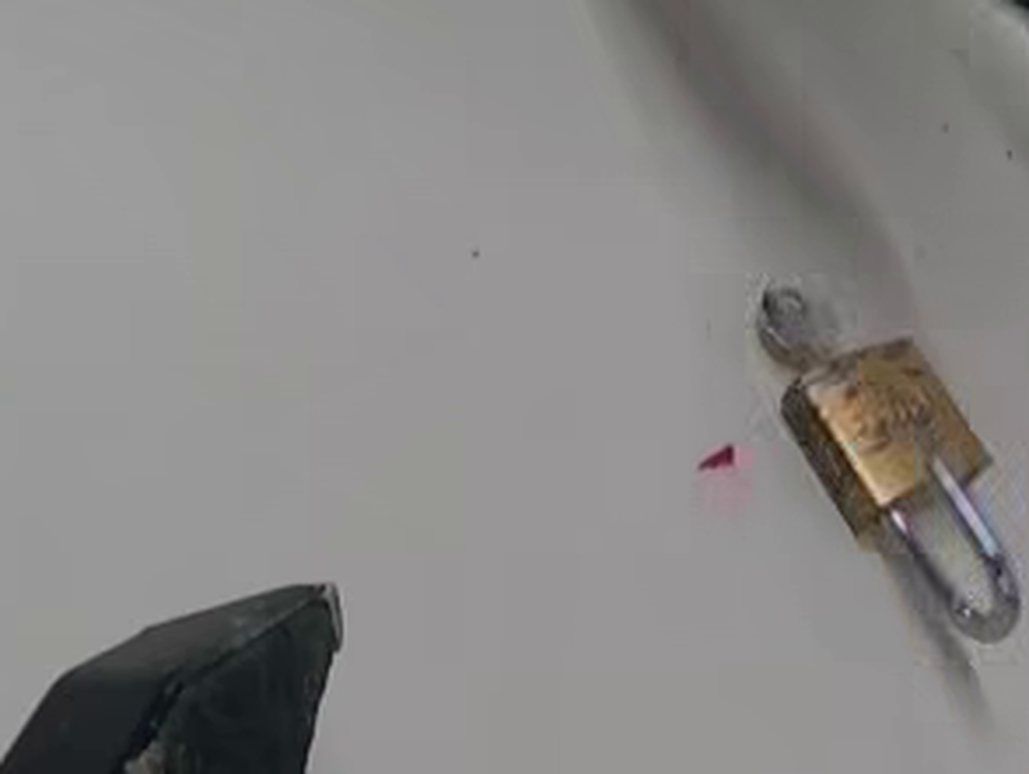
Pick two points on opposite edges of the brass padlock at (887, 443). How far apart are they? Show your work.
Real size ≈ 6.3 cm
Edges: (784, 288), (1012, 629)
Size in the image = √((1012 - 784)² + (629 - 288)²) = 410 px
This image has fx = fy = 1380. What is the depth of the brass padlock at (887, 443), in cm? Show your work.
Depth = focal length × real size / size in the image = 1380 × 6.3 / 410 = 21.2 cm
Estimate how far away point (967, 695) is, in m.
0.19
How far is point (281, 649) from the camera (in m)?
0.09
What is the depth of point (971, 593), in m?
0.20
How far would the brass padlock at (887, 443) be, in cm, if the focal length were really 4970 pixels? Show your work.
Depth = focal length × real size / size in the image = 4970 × 6.3 / 410 = 76.4 cm
